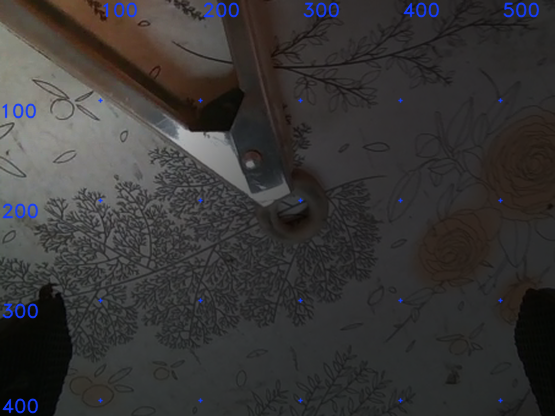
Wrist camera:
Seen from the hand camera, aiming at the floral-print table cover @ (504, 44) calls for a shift up.
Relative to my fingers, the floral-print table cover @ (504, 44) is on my right.
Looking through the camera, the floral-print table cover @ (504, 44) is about 155 millimeters away.
